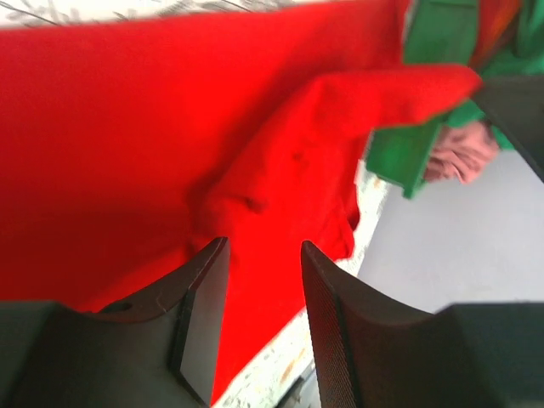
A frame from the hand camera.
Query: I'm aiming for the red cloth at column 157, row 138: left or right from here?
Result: For the red cloth at column 157, row 138, it's left.
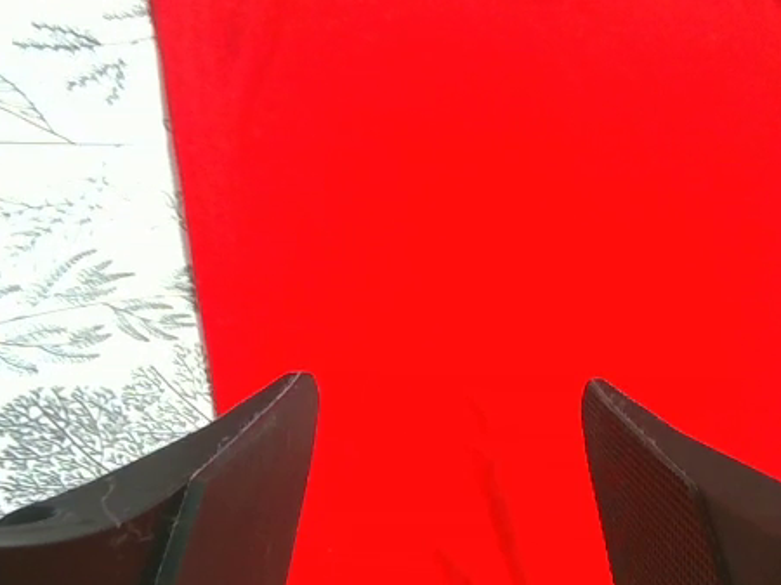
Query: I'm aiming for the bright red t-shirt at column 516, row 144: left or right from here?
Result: For the bright red t-shirt at column 516, row 144, it's right.
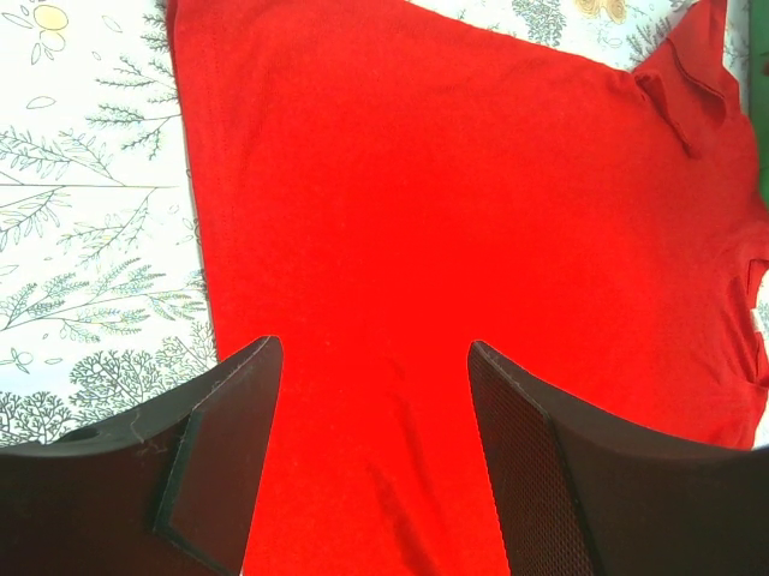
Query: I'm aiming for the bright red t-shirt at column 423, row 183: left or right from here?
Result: For the bright red t-shirt at column 423, row 183, it's right.
